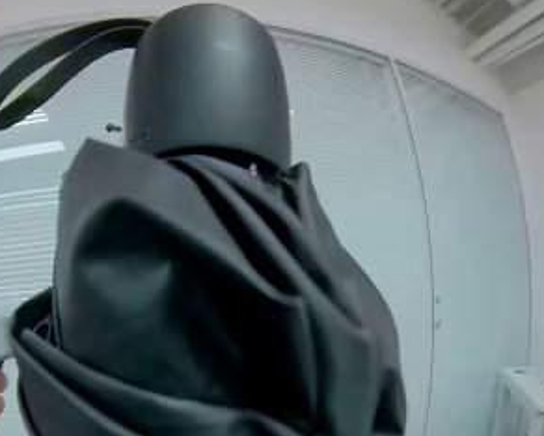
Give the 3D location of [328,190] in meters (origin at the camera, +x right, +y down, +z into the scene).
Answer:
(0.221, -0.108, 1.155)

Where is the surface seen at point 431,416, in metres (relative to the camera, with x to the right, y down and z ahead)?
(0.806, 0.850, 1.055)

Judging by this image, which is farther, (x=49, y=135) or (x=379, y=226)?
(x=379, y=226)

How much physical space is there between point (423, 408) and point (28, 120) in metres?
1.991

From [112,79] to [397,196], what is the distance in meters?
1.230

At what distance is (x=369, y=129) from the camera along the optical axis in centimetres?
132.8

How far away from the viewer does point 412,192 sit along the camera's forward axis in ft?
4.280

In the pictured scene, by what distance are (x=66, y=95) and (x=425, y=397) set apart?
1917 millimetres

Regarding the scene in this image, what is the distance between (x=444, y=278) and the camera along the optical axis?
1245 millimetres

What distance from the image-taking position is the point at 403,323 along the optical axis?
1.110m

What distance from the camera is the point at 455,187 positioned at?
4.713ft

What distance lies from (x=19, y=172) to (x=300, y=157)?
1.013 m

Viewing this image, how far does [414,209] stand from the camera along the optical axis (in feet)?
4.205

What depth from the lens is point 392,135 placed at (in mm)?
1365

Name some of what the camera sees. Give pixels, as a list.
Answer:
- folded black umbrella (213,401)
- grey knob handle (207,75)

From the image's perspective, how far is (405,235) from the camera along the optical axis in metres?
1.224
